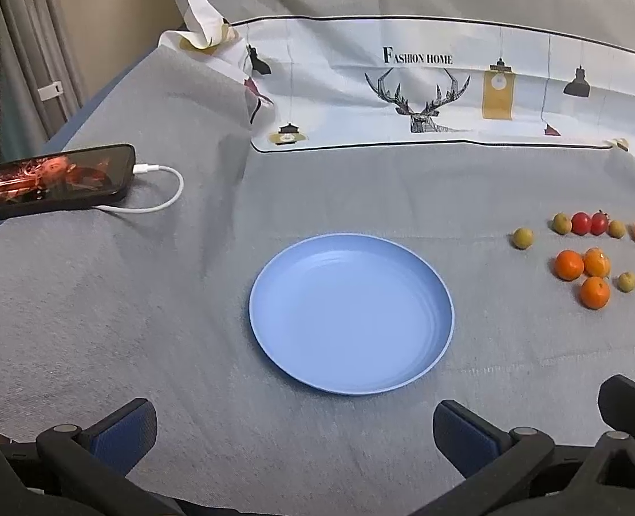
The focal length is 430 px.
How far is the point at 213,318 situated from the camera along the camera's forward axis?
1.269ft

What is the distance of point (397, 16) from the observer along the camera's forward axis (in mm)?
637

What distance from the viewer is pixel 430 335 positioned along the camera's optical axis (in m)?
0.400

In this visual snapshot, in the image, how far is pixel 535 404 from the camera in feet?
1.154

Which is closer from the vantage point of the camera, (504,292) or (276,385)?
(276,385)

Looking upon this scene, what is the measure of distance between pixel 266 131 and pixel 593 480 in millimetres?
698

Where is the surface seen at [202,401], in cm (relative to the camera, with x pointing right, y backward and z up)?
(-9.0, -31.1, -11.1)

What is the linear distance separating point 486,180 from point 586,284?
22.8 centimetres

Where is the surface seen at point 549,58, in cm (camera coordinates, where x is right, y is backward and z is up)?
(42.8, -64.1, 37.8)

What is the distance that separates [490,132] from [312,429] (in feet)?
1.953

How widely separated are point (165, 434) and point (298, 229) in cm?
31.2

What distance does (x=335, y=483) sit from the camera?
30.7 centimetres

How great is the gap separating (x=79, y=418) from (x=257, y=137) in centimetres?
54.3

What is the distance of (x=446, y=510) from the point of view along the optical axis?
61 mm

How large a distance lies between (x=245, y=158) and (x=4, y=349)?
0.427 meters

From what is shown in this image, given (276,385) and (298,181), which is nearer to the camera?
(276,385)

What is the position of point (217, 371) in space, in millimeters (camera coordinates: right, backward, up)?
(-86, -349, -96)

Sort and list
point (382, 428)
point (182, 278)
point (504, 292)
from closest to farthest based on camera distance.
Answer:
point (382, 428) < point (182, 278) < point (504, 292)

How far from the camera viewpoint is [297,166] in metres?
0.624

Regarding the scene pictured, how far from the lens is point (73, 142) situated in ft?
1.215

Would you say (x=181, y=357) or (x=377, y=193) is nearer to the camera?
(x=181, y=357)

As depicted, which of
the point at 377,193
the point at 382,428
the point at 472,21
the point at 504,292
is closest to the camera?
the point at 382,428

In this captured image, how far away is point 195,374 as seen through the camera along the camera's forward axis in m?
0.323
